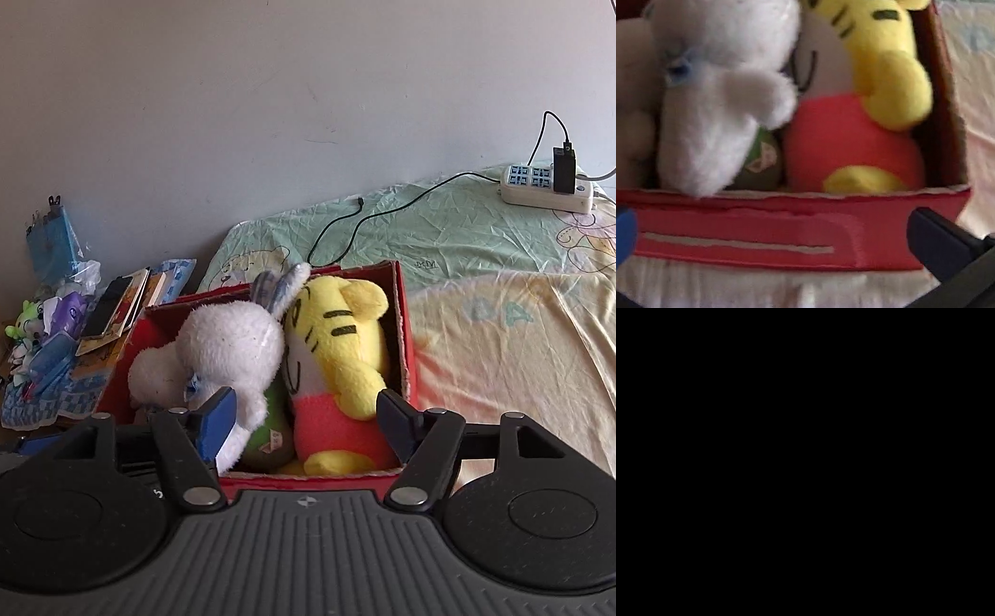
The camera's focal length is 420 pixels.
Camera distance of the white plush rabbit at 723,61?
18.6 cm
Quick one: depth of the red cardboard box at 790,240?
23.3 cm
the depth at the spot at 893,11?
20.6 cm
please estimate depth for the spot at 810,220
20.5 cm
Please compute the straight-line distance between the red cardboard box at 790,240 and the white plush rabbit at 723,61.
10.7 cm
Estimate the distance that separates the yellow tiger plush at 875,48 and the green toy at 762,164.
9.1 cm
